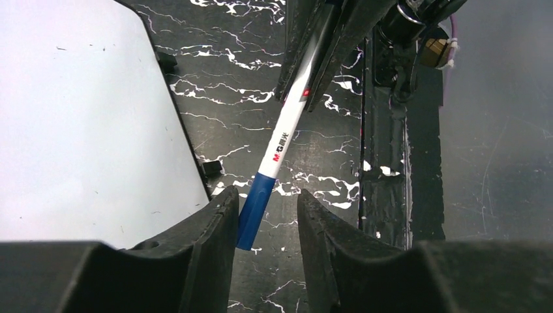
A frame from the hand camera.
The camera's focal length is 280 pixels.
How far does the blue marker cap extend at its longest? Tell me briefly.
Answer: Around 3.8 cm long.
Any idea how wide the blue marker cap is? Tell me briefly.
Answer: Approximately 1.1 cm.
In this picture, how far from the camera is the blue marker cap? Tell me briefly.
Answer: 13.7 cm.
